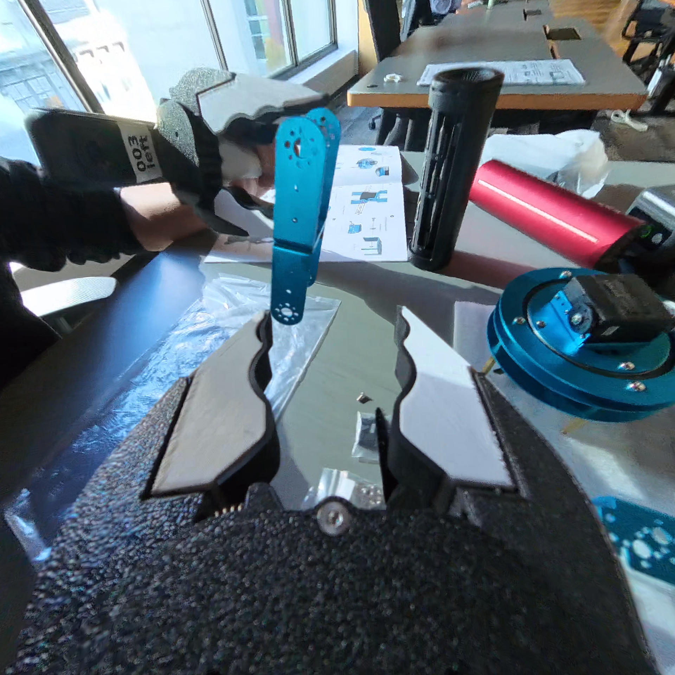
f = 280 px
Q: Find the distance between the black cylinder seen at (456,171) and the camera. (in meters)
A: about 0.265 m
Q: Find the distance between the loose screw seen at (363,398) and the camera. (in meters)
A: about 0.260 m
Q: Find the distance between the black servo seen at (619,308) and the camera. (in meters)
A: about 0.169 m
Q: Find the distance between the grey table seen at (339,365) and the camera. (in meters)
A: about 0.284 m
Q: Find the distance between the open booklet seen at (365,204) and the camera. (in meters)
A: about 0.455 m
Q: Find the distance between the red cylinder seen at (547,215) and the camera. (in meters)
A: about 0.336 m
